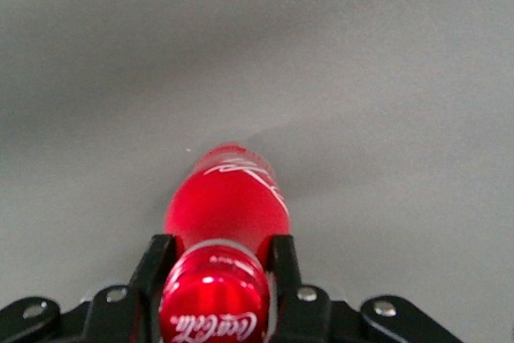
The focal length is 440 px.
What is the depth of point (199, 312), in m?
0.11
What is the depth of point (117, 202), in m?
0.32
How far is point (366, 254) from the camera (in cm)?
31.7
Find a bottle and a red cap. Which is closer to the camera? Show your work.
Bottle: pixel (228, 210), depth ~ 15.2 cm
Red cap: pixel (214, 304), depth ~ 10.6 cm
Depths: 10.6 < 15.2
Closer: red cap
